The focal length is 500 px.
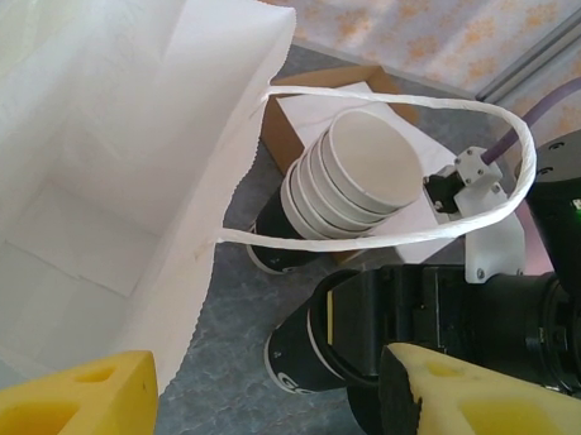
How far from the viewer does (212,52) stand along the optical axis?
259 mm

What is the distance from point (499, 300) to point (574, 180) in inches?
3.50

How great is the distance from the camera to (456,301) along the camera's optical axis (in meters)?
0.277

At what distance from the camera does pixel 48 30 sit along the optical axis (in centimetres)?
22.3

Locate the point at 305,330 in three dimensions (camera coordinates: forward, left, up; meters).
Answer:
(0.378, -0.011, -0.084)

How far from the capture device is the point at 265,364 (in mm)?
454

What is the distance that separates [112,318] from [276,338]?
0.453 feet

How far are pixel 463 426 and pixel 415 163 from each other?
354mm

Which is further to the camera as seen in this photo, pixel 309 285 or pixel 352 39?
pixel 352 39

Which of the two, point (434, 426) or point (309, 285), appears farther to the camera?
point (309, 285)

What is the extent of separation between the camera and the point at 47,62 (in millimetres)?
245

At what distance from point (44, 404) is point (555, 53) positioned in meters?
0.949

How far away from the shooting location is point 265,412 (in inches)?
17.05

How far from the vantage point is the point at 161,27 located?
25.1 cm

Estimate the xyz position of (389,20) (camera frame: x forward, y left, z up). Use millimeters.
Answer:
(755, -151, 302)

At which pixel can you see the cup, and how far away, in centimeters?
[318,358], 37.3 centimeters

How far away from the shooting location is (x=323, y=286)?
15.28 inches

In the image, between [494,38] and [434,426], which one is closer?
[434,426]
